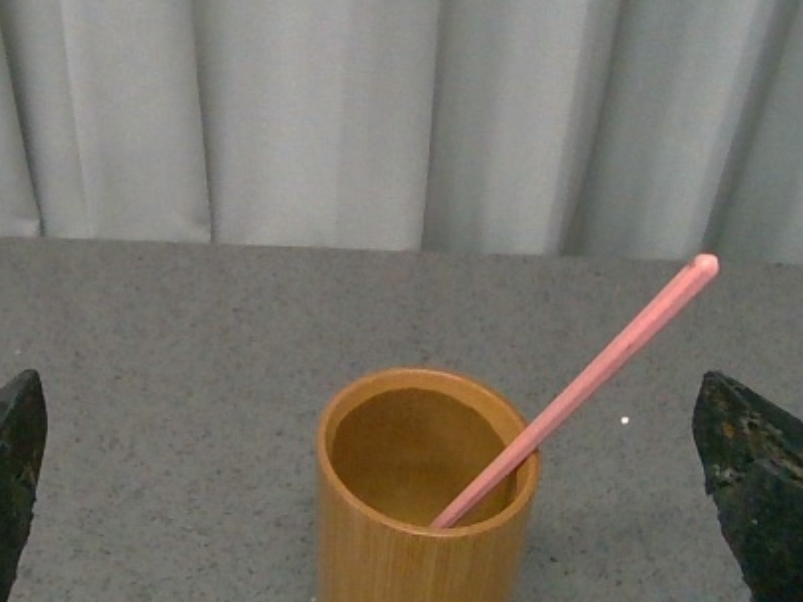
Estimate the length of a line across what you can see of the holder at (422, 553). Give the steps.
True size ≈ 7.5 cm
Edges: (319, 524), (527, 524)
Apparent size = 527 − 319 = 208 px
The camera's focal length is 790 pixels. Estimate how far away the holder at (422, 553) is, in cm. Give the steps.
Distance from the camera = focal length × true size / apparent size = 790 × 7.5 / 208 = 28.5 cm
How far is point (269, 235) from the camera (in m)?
0.650
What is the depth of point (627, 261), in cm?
62.0
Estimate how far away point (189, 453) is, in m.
0.452
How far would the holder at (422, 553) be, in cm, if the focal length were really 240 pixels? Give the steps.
Distance from the camera = focal length × true size / apparent size = 240 × 7.5 / 208 = 8.7 cm
